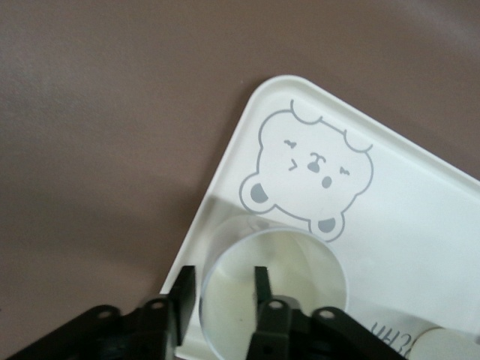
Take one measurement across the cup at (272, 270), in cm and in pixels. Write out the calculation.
Actual size: about 7.6 cm
Edges: (200, 307), (327, 244)
Apparent size = sqrt((327 - 200)^2 + (307 - 244)^2) = 142 px
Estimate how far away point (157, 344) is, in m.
0.088
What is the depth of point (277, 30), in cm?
21.5
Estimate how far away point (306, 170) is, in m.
0.225
